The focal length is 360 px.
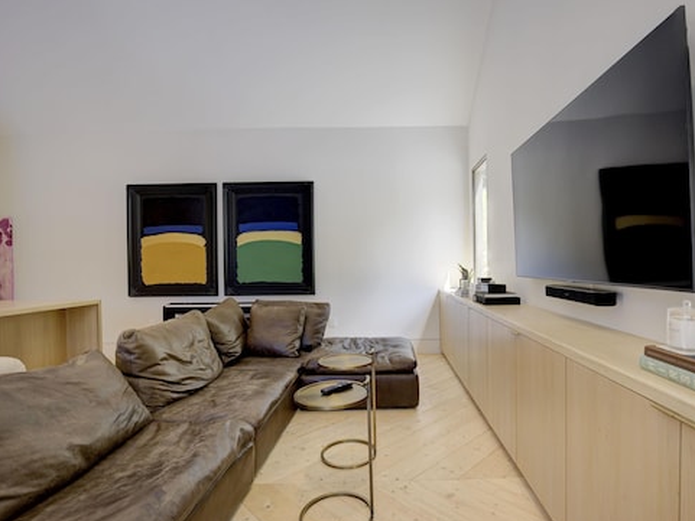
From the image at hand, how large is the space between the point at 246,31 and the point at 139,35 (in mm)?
1057

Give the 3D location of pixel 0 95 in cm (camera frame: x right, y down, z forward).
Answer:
(-381, -183, 459)

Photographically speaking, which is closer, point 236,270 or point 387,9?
point 387,9

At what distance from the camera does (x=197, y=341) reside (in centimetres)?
242

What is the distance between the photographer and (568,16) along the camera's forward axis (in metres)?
1.91

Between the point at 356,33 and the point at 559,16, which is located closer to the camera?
the point at 559,16

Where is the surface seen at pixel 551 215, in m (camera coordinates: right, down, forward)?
(1.16, -0.25, 1.92)

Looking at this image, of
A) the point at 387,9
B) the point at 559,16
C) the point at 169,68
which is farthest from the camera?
the point at 169,68

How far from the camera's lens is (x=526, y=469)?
1.60m

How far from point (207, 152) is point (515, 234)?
386 cm

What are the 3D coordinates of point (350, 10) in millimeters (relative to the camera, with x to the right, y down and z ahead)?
(53, -2252, 3336)

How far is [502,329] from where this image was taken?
1.92 m

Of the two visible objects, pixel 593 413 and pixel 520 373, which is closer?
pixel 593 413

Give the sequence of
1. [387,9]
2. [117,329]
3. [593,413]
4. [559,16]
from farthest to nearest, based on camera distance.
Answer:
1. [117,329]
2. [387,9]
3. [559,16]
4. [593,413]

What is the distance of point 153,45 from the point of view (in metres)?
3.88

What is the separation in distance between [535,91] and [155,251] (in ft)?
14.6

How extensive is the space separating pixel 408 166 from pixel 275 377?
305 centimetres

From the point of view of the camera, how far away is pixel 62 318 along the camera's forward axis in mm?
2637

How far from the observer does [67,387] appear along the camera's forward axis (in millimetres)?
1477

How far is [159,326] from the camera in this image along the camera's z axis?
7.45ft

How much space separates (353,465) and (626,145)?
2020mm

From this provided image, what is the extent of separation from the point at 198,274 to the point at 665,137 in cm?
461

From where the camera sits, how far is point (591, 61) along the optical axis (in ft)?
5.58
